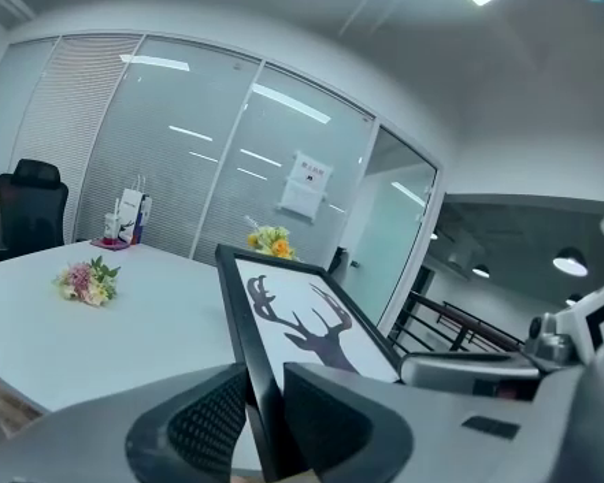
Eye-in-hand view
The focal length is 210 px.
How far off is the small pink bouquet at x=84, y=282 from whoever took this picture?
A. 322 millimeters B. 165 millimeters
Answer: A
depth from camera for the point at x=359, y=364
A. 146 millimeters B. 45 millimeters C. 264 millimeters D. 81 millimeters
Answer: A
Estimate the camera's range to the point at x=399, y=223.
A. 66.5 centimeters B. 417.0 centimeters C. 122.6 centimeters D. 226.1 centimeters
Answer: D
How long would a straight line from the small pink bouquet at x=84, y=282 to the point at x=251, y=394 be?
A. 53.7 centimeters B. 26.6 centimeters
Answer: A
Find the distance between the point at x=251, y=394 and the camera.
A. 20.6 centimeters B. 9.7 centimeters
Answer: B
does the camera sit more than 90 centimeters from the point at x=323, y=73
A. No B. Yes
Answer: B
